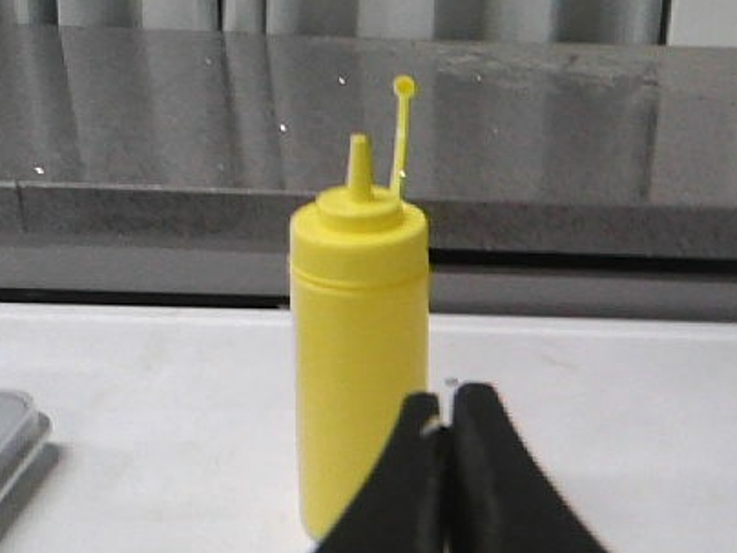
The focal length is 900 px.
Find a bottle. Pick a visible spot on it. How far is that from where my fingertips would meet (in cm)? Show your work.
Where the fingertips would meet: pixel (471, 457), depth ≈ 11.7 cm
Bottle: pixel (358, 254), depth ≈ 36.8 cm
Ahead = object depth − fingertip depth = 36.8 − 11.7 = 25.1 cm
Right of the fingertips ≈ -4.0 cm
Down from the fingertips ≈ -1.4 cm
Straight-line distance = √(ahead² + right² + down²) = √(25.1² + (-4.0)² + (-1.4)²) = 25.5 cm
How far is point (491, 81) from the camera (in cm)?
96.3
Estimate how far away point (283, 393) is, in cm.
55.7
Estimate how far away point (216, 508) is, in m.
0.46
